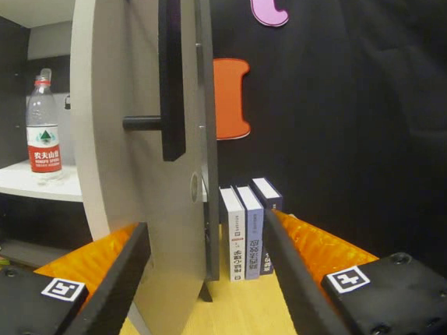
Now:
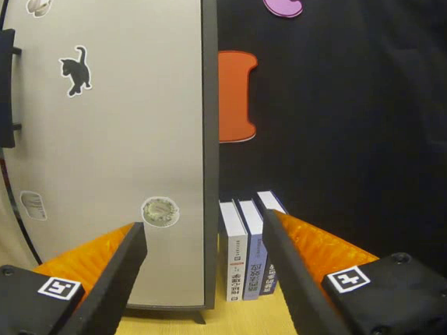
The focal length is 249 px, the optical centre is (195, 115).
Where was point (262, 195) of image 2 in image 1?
[257, 181]
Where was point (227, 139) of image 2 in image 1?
[223, 136]
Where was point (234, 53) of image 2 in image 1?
[228, 60]
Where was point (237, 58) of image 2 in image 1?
[231, 64]
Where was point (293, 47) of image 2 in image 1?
[280, 53]
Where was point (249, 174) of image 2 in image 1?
[245, 166]
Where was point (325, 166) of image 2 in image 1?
[314, 160]
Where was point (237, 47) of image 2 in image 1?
[231, 54]
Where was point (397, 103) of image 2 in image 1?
[379, 99]
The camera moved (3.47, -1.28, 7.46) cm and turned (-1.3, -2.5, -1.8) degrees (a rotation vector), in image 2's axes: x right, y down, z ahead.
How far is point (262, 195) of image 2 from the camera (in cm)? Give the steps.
Same point in image 1: (257, 181)
Lens distortion: too large to triangulate
Depth by eye ≈ 55.1 cm
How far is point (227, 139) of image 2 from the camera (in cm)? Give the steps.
Same point in image 1: (223, 136)
Lens distortion: small
With the camera's turn undone = (223, 136) rotated by (1.3, 2.5, 1.8) degrees = (233, 131)
Parallax in y = 131 − 139 = -8 px, too small to triangulate
Depth by eye ≈ 79.9 cm
